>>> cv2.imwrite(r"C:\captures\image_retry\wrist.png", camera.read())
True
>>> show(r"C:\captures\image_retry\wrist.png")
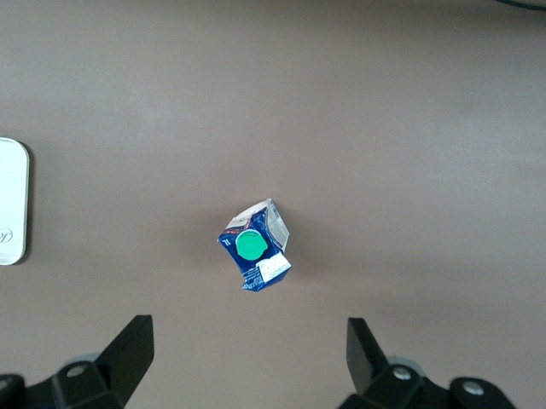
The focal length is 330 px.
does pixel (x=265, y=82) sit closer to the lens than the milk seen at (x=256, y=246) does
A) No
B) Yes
A
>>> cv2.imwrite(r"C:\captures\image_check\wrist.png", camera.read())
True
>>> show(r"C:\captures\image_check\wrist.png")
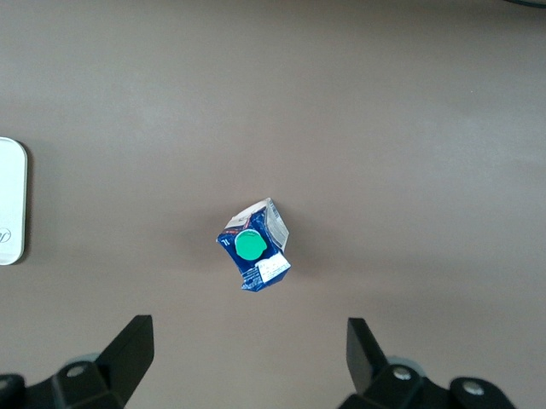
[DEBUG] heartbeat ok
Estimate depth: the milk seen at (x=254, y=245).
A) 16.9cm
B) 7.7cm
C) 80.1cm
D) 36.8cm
D
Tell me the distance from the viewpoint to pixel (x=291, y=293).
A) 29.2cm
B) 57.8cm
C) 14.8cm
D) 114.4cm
B
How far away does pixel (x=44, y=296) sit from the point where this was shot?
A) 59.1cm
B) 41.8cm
A
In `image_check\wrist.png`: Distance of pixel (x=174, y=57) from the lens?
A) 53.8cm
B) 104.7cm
A
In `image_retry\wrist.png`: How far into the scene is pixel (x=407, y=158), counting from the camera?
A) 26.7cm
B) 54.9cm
B
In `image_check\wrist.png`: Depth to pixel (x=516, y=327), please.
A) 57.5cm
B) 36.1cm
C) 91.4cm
A
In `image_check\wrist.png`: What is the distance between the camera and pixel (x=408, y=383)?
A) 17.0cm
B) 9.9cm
B
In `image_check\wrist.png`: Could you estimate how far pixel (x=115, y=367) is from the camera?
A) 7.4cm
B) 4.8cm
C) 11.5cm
C
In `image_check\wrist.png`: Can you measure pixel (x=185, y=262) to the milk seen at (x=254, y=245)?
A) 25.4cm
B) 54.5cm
A
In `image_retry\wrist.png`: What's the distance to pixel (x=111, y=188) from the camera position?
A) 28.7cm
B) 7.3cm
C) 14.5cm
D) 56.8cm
D
